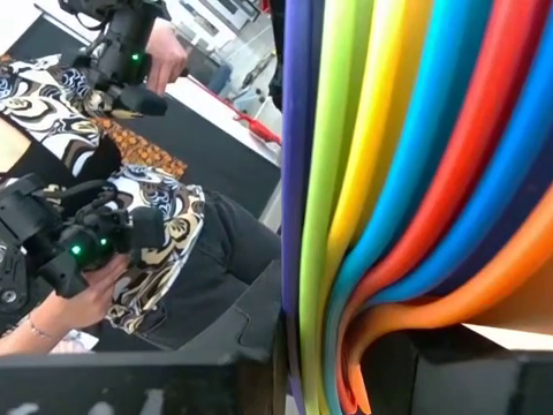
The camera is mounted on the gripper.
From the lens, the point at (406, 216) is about 0.063 meters away.
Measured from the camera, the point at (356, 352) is 0.081 meters away.
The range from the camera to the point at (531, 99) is 0.049 meters.
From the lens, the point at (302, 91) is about 0.059 meters away.
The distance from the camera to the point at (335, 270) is 0.071 meters.
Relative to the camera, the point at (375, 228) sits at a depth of 0.066 meters.
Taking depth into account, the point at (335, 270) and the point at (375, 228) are 0.012 meters apart.
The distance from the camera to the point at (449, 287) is 0.066 meters.
